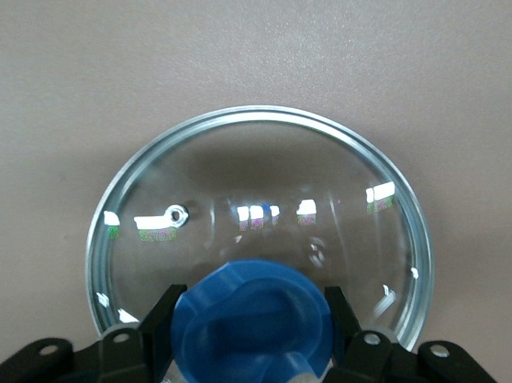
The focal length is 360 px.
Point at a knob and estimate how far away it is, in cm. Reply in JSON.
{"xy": [249, 314], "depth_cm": 13.8}
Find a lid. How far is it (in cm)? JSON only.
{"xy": [258, 181], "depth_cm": 17.4}
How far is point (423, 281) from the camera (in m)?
0.182
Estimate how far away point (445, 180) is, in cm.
18.0
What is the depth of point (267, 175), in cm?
17.4
